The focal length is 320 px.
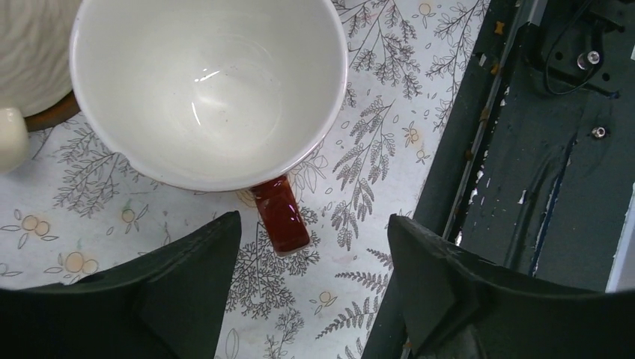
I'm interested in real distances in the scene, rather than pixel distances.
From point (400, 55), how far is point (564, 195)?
0.161 m

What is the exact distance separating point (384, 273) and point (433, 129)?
0.355 feet

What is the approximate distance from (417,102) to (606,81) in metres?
0.147

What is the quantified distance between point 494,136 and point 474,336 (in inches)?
8.03

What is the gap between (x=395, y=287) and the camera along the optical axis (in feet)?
0.734

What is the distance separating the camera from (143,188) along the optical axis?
8.24 inches

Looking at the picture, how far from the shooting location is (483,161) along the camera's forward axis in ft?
0.770

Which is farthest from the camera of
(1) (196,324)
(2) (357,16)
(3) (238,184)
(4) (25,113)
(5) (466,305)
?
(2) (357,16)

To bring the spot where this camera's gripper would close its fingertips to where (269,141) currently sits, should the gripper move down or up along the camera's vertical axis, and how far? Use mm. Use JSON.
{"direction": "up", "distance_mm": 46}

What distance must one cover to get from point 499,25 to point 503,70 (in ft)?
0.135

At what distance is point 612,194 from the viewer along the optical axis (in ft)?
0.788

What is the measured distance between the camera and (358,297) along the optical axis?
0.220 meters

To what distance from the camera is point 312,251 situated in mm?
218

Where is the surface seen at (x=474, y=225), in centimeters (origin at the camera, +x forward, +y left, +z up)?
(23.1, -11.2, -3.1)

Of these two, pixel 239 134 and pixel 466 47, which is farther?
pixel 466 47

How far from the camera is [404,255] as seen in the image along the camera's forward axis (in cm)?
12.5

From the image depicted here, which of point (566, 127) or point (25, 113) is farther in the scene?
point (566, 127)

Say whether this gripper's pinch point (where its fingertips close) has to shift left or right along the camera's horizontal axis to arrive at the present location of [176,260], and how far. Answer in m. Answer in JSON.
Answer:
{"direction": "left", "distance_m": 0.037}

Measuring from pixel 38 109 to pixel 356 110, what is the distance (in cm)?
19.6

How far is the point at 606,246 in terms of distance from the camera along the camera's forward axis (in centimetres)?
23.7

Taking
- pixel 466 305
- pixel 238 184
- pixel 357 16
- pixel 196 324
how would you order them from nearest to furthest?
1. pixel 466 305
2. pixel 196 324
3. pixel 238 184
4. pixel 357 16

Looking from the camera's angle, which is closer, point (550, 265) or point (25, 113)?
point (25, 113)

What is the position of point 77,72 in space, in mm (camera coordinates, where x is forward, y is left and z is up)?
(126, 95, 43)

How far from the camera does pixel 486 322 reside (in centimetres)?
6.5

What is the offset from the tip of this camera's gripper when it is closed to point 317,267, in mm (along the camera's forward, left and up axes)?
(69, -1, -38)

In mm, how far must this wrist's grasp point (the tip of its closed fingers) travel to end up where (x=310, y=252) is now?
75

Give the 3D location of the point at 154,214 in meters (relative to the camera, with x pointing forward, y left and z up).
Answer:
(0.209, 0.107, -0.020)
